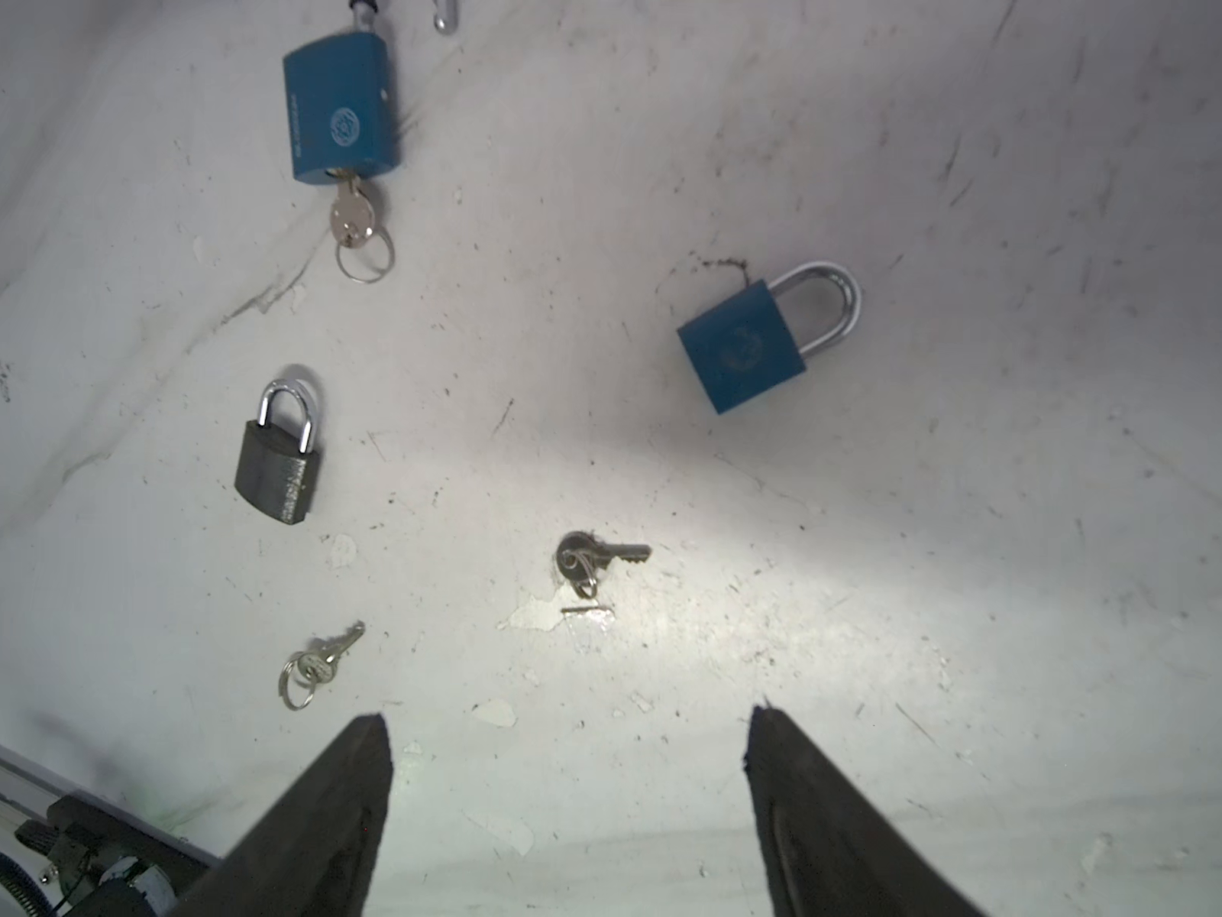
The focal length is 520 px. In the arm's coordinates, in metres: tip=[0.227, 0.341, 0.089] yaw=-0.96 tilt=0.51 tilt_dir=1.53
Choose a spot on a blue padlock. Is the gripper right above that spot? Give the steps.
Blue padlock: pixel (340, 116)
Where the gripper would land: (653, 578)
Offset right in the image ≈ -0.097 m
Offset up in the image ≈ 0.132 m
Image right, in the arm's axes = (cos(yaw), sin(yaw)) = (cos(-0.96), sin(-0.96)) = (0.574, -0.819)
Image up, in the arm's axes = (-sin(yaw), cos(yaw)) = (0.819, 0.574)
Move = offset right × image right + offset up × image up = -0.097 × (0.574, -0.819) + 0.132 × (0.819, 0.574) = (0.052, 0.155) m
New position = tip + move = (0.227, 0.341) + (0.052, 0.155) = (0.279, 0.496) m
Length of the move = √(0.052² + 0.155²) = 0.163 m
Lined up (within 0.02 m)? 0.163 ≥ 0.02, so no
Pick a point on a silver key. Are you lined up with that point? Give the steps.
Silver key: pixel (355, 221)
Where the gripper would land: (653, 578)
Offset right in the image ≈ -0.101 m
Offset up in the image ≈ 0.106 m
Image right, in the arm's axes = (cos(yaw), sin(yaw)) = (cos(-0.96), sin(-0.96)) = (0.574, -0.819)
Image up, in the arm's axes = (-sin(yaw), cos(yaw)) = (0.819, 0.574)
Move = offset right × image right + offset up × image up = -0.101 × (0.574, -0.819) + 0.106 × (0.819, 0.574) = (0.029, 0.144) m
New position = tip + move = (0.227, 0.341) + (0.029, 0.144) = (0.256, 0.485) m
Length of the move = √(0.029² + 0.144²) = 0.147 m
Lined up (within 0.02 m)? 0.147 ≥ 0.02, so no
